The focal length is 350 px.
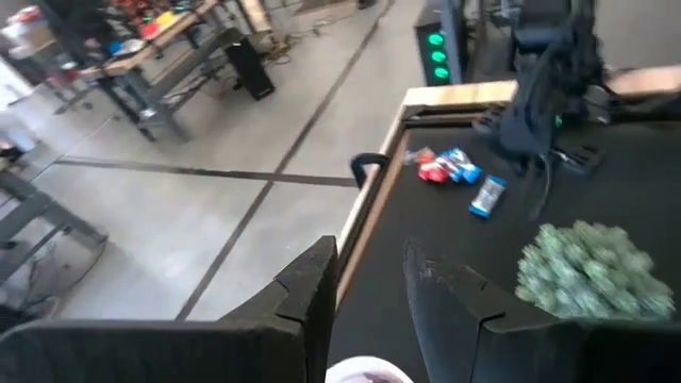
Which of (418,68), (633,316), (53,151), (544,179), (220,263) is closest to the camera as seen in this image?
(633,316)

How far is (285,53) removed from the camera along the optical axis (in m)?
4.070

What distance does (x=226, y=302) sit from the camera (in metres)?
1.847

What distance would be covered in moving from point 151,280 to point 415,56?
263.2 centimetres

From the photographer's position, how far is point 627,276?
0.383 m

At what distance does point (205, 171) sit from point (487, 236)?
105.79 inches

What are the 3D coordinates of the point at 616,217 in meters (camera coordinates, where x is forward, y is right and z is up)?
(0.550, 0.443, -0.038)

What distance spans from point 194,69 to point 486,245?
378.9 cm

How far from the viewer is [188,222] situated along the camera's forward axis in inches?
97.31

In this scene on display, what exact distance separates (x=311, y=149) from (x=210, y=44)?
1.910 meters

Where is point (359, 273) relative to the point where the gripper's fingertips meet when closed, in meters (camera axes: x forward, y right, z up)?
(0.545, 0.021, -0.132)

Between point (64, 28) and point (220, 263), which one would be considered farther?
point (64, 28)

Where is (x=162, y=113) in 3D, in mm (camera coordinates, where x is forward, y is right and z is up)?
(3260, -1719, 772)

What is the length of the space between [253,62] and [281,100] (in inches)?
17.91

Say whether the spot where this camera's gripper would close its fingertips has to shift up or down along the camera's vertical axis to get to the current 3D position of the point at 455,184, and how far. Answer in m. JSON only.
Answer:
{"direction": "up", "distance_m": 0.039}

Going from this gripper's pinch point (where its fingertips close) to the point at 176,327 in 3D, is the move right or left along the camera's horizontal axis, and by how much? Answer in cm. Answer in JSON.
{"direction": "left", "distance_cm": 2.7}

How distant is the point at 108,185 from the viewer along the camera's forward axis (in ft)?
11.014

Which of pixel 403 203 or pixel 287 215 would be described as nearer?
pixel 403 203

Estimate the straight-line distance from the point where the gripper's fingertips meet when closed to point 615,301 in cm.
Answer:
40.3

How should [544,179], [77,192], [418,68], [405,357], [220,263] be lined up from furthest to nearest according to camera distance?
[77,192], [418,68], [220,263], [544,179], [405,357]

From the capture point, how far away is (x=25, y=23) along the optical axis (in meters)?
4.511

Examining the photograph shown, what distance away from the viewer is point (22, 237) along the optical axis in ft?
8.729

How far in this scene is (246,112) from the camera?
3.390 m

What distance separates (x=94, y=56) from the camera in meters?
3.142

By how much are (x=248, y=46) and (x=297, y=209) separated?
1885mm

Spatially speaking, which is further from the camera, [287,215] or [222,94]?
[222,94]

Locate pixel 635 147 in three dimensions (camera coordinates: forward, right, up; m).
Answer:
(0.622, 0.536, 0.086)
